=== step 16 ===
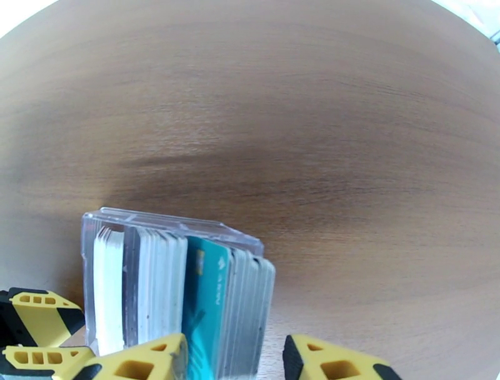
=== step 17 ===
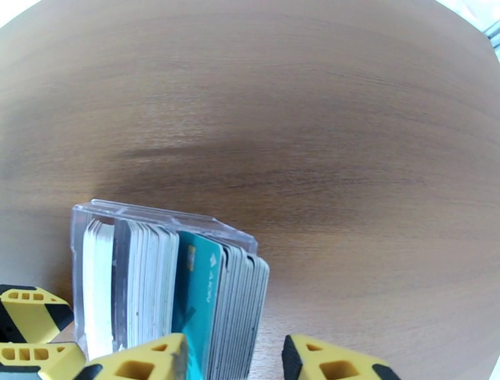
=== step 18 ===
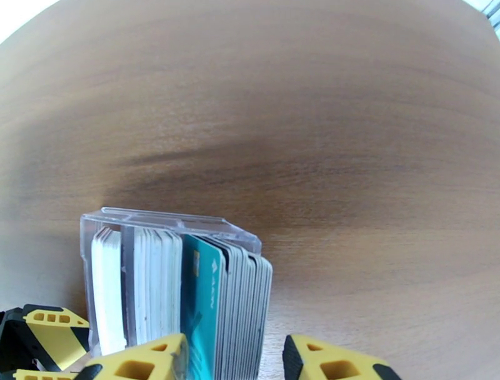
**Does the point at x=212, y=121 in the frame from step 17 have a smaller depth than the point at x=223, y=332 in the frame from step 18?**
no

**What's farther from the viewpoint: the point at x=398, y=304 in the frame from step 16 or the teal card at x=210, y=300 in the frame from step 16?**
the point at x=398, y=304 in the frame from step 16

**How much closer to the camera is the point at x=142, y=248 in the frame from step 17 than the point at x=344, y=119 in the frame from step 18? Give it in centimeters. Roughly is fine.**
6 cm

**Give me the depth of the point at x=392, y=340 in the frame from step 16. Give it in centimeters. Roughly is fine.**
17 cm

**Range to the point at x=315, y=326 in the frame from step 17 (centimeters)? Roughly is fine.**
17 cm

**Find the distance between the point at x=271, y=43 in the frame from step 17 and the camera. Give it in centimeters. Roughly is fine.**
17 cm

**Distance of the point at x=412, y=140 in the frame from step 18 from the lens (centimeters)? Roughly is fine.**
16 cm

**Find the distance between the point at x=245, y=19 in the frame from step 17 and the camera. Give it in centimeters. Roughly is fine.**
17 cm

